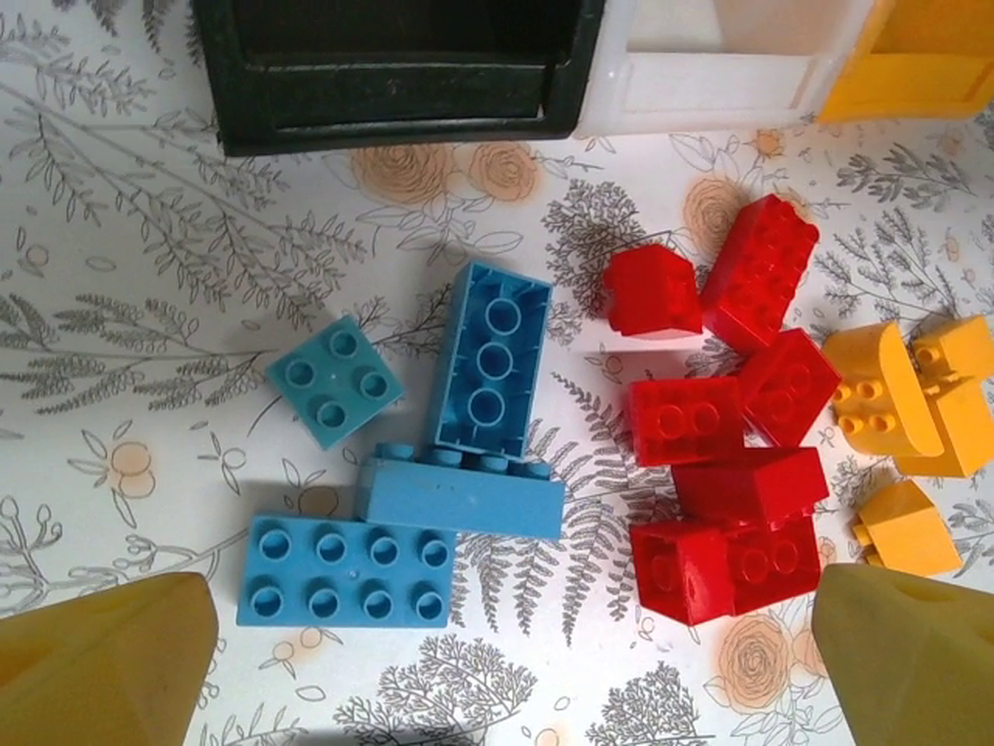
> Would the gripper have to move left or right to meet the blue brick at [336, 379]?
left
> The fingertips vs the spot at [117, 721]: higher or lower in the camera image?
higher
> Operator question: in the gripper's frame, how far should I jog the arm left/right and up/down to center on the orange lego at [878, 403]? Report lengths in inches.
6.5 to the right / 2.2 down
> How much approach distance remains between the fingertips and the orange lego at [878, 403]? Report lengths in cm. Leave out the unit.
16.5
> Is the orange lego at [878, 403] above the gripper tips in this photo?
yes
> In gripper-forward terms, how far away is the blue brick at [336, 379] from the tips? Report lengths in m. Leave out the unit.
0.101
